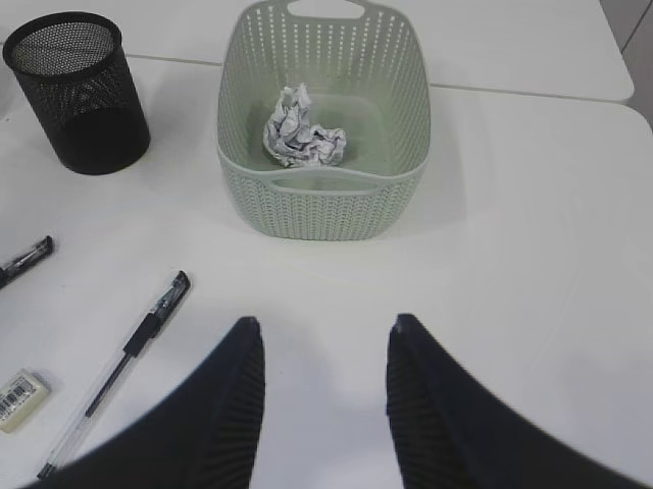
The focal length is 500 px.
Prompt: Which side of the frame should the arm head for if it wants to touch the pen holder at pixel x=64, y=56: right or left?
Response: left

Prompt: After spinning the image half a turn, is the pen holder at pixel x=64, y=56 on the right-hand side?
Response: yes

